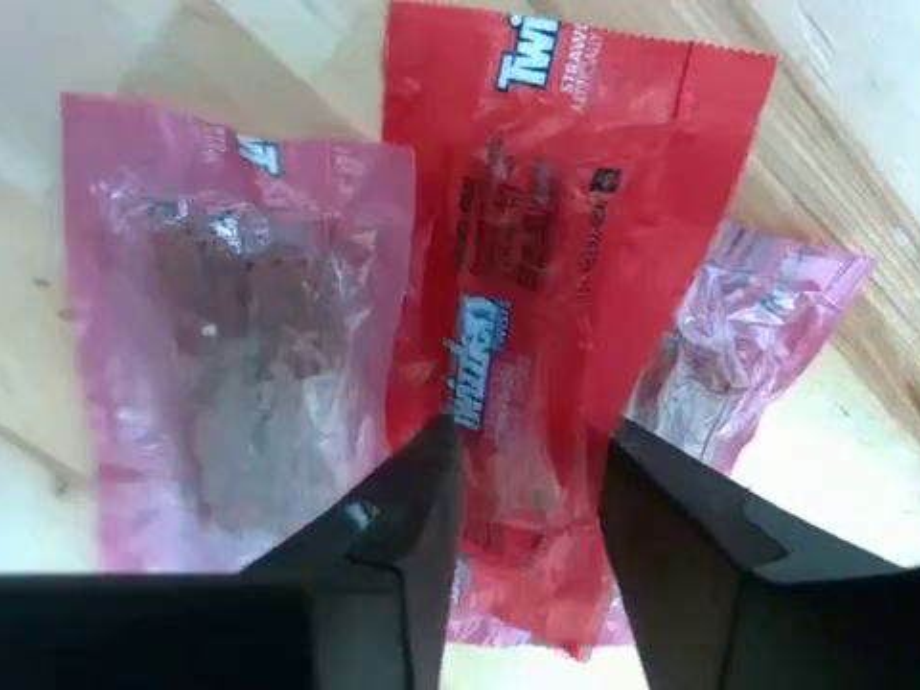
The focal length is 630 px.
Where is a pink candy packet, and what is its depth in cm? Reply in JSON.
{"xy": [240, 232], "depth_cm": 9.8}
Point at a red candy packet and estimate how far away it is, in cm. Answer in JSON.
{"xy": [575, 125], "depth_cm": 8.4}
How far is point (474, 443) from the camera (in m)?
0.10
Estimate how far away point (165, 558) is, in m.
0.12
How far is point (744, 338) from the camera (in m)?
0.12
